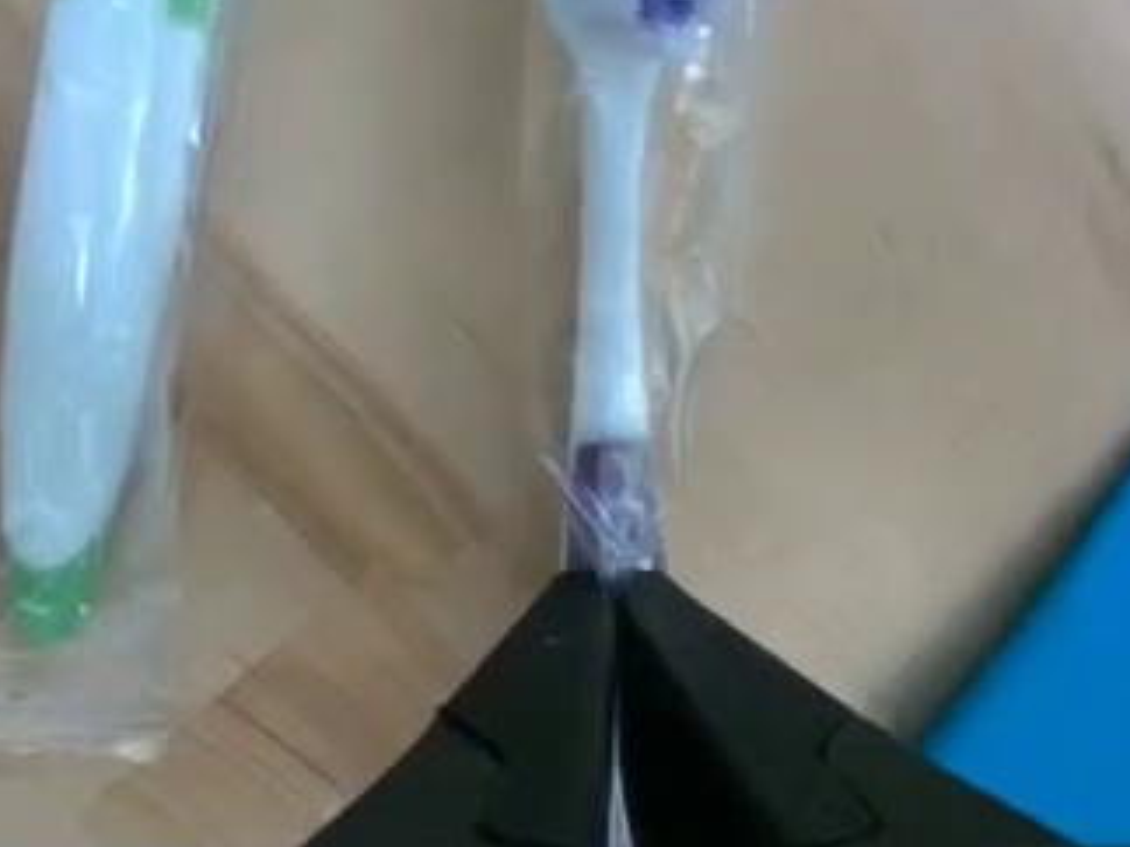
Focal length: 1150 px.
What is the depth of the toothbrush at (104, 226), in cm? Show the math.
True size ≈ 1.4 cm
Edges: (19, 212), (184, 239)
Size in the image = √((184 − 19)² + (239 − 212)²) = 167 px
Depth = focal length × true size / size in the image = 1150 × 1.4 / 167 = 9.6 cm
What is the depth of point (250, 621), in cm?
11.5
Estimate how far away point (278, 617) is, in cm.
11.5
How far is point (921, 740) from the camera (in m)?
0.124
